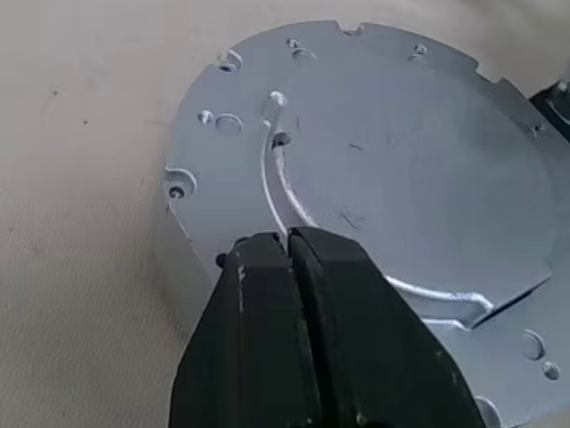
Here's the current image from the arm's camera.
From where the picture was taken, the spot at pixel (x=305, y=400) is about 6.4 cm away.
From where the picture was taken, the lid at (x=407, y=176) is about 13.5 cm away.
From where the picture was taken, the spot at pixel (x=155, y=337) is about 13.3 cm away.
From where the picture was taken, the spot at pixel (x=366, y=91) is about 14.4 cm away.
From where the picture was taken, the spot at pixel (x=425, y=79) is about 15.1 cm away.
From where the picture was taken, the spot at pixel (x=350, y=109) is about 14.0 cm away.
